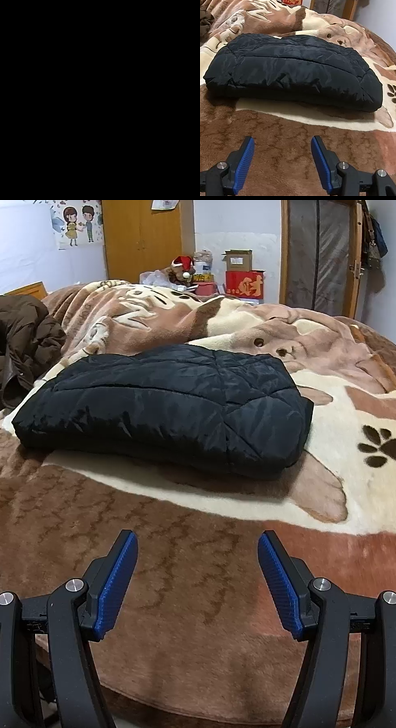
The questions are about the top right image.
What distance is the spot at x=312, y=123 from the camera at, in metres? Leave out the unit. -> 0.326
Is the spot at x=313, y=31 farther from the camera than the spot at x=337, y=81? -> Yes.
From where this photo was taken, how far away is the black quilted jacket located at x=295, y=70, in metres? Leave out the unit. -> 0.296
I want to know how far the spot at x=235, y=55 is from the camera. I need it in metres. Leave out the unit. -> 0.317
